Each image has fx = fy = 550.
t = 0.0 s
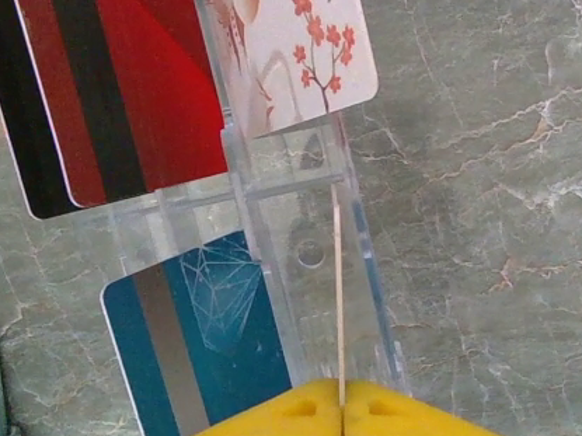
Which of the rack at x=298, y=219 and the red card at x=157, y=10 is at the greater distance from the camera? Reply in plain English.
The more distant is the rack.
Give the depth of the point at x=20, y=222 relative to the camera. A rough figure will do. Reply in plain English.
0.22 metres, roughly.
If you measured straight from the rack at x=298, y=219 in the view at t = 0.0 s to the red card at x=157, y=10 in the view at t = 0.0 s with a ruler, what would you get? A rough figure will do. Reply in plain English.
Looks like 0.09 metres.
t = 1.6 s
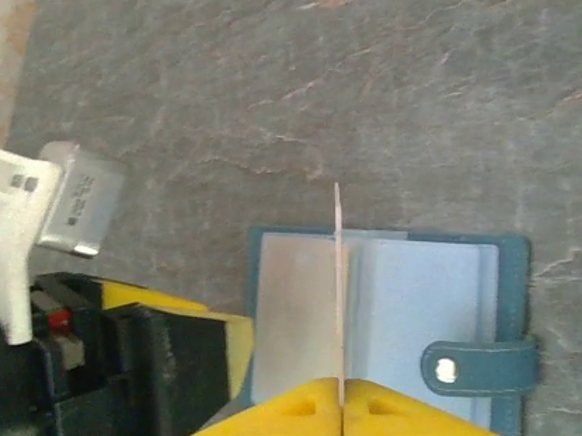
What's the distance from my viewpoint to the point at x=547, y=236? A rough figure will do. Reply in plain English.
It's roughly 0.22 metres from the lens.
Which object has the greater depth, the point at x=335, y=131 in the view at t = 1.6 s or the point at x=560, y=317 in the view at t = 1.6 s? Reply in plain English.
Looks like the point at x=335, y=131 in the view at t = 1.6 s.
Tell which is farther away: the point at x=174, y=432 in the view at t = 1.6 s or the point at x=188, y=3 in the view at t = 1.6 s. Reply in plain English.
The point at x=188, y=3 in the view at t = 1.6 s.
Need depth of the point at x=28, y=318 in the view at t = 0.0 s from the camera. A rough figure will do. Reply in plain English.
0.23 metres or so.
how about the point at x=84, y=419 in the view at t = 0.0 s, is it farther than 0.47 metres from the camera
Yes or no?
No.
